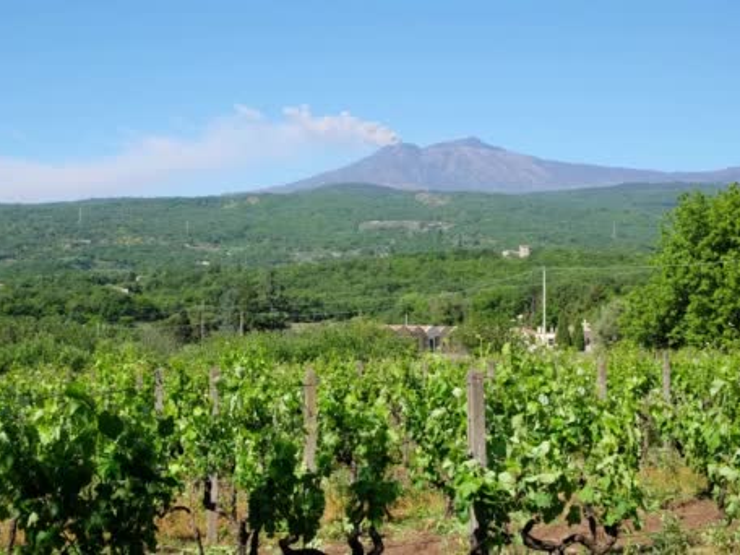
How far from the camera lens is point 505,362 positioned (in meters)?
10.8

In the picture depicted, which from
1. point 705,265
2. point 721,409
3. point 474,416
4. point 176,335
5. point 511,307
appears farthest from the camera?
point 511,307

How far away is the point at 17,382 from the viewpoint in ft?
40.2

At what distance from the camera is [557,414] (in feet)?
27.2

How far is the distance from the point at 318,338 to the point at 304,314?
883 inches

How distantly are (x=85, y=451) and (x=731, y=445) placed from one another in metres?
4.72

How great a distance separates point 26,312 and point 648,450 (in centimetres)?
5734

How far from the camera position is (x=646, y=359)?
1759cm

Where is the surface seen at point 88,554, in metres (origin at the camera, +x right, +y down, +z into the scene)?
(-1.50, 1.47, 5.15)

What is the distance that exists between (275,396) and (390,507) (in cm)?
186

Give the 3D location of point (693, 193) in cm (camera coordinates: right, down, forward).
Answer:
(1066, -275, 3278)

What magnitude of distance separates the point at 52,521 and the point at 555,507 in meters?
3.14

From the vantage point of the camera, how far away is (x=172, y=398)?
358 inches

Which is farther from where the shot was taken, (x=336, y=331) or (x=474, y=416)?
(x=336, y=331)

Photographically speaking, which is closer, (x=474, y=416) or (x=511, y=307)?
(x=474, y=416)

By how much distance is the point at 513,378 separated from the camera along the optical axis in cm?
1017

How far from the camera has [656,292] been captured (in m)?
31.4

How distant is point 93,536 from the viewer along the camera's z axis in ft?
16.8

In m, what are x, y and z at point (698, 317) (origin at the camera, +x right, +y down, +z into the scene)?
(9.81, 1.19, 29.74)

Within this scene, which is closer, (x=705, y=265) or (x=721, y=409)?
(x=721, y=409)

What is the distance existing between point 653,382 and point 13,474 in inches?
534

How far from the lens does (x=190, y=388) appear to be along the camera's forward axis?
12112mm

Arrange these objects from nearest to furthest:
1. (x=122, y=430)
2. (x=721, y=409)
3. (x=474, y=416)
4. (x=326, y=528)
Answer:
(x=122, y=430) → (x=474, y=416) → (x=721, y=409) → (x=326, y=528)
